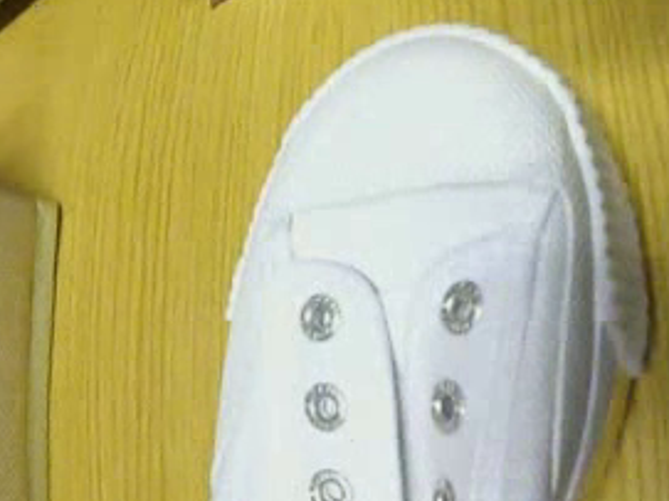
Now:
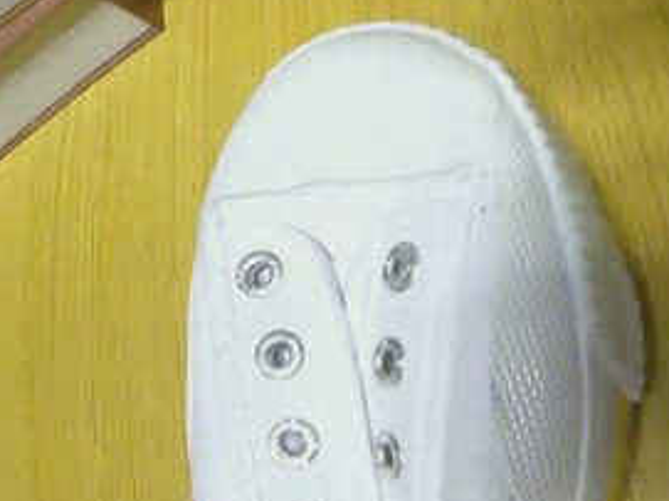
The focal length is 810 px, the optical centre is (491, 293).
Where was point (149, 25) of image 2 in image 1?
out of view
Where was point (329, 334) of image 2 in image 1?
out of view
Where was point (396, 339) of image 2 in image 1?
out of view
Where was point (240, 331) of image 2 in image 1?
out of view
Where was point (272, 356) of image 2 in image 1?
out of view
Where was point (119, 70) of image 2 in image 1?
out of view
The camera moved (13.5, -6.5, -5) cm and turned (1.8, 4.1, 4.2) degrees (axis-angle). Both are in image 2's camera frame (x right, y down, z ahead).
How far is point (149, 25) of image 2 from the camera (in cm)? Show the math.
In image 1: out of view, so can't triangulate
Depth: about 25.5 cm
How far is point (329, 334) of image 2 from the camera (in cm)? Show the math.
In image 1: out of view, so can't triangulate
Depth: about 14.2 cm
